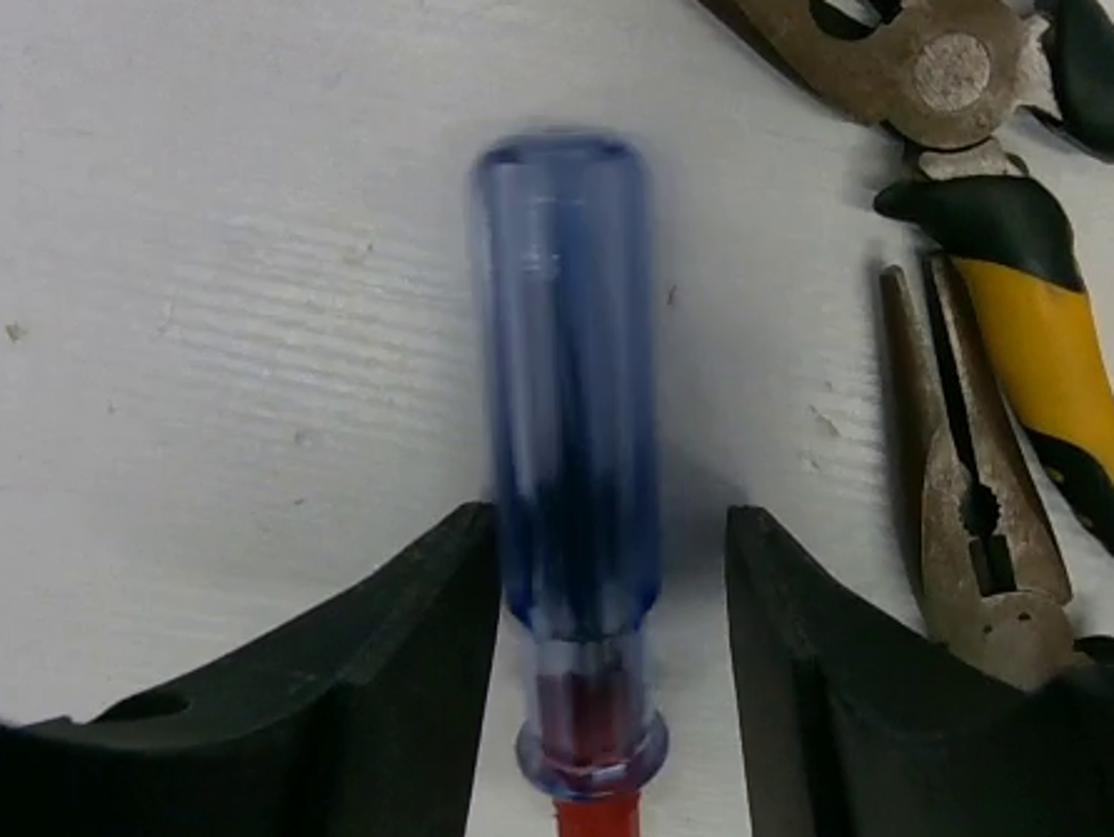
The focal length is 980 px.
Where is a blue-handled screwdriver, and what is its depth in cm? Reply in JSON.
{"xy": [560, 198], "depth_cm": 12.1}
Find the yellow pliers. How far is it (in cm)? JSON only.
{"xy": [945, 61], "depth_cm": 11.7}
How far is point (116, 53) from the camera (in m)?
0.126
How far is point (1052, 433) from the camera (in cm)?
13.2
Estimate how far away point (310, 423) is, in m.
0.144
